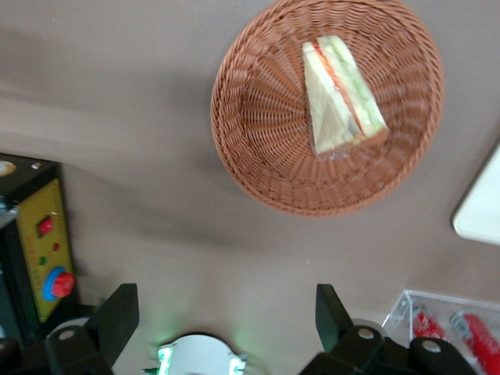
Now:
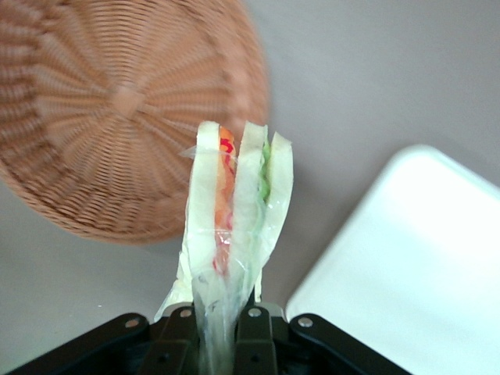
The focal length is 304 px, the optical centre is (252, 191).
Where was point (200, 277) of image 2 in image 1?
moved
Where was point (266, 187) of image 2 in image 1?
out of view
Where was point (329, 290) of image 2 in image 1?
[484, 200]
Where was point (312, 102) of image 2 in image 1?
[461, 69]
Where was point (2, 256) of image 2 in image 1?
[231, 248]
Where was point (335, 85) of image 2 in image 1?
[479, 49]
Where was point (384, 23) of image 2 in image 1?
out of view
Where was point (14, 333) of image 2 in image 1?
[247, 296]
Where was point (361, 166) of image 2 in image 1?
out of view
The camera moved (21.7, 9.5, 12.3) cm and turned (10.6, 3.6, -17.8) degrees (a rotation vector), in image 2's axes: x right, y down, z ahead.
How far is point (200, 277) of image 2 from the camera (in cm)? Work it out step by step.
In image 1: it moved, so can't triangulate
Depth by eye ≈ 12.5 cm
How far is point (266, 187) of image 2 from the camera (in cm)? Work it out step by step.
In image 1: out of view, so can't triangulate
Depth by eye ≈ 14.0 cm
